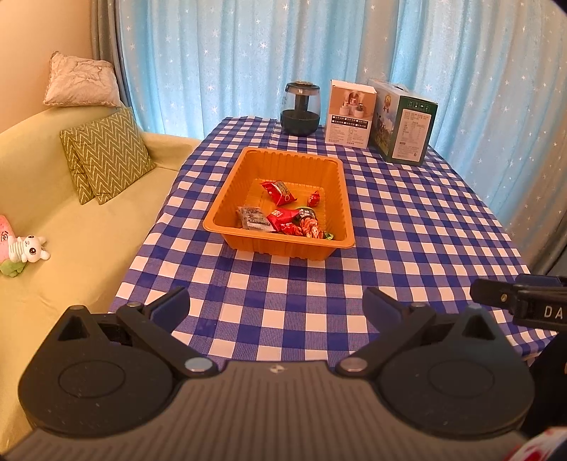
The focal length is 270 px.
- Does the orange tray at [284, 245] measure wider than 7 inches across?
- yep
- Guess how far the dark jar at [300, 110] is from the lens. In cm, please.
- 78.0 centimeters
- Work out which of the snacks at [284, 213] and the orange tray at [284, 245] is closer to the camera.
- the orange tray
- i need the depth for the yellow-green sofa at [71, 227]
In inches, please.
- 35.1 inches
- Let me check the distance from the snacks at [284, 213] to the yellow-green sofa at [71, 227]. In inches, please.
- 39.4 inches
